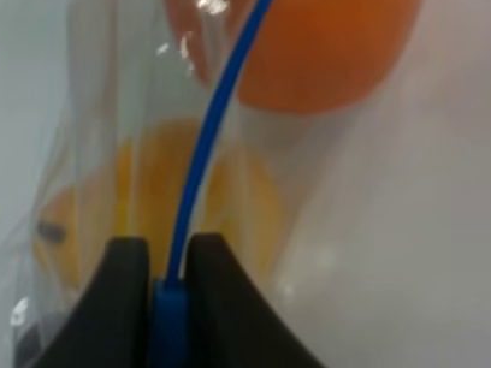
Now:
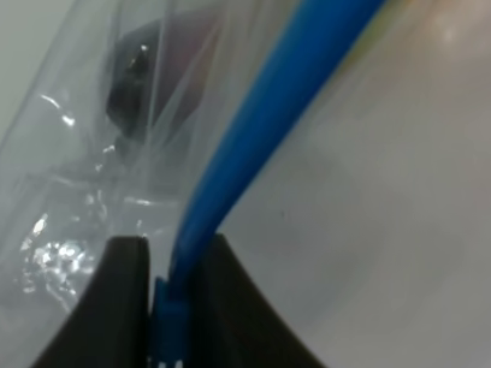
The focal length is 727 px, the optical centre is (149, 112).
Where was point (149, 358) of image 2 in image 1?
on the gripper
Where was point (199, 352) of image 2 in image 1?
on the gripper
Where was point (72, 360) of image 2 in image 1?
on the gripper
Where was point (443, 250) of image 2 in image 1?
out of view
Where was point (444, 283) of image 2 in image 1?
out of view
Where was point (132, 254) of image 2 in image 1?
on the gripper
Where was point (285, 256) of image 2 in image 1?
out of view
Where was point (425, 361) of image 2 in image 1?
out of view
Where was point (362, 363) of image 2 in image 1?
out of view
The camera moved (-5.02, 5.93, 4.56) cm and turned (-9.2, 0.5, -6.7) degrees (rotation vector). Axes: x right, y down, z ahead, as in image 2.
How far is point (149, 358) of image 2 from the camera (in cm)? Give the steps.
Same point in image 1: it moves with the camera, so can't triangulate
Depth ≈ 11.3 cm
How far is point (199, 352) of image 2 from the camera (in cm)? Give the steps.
Same point in image 1: it moves with the camera, so can't triangulate
Depth ≈ 10.5 cm
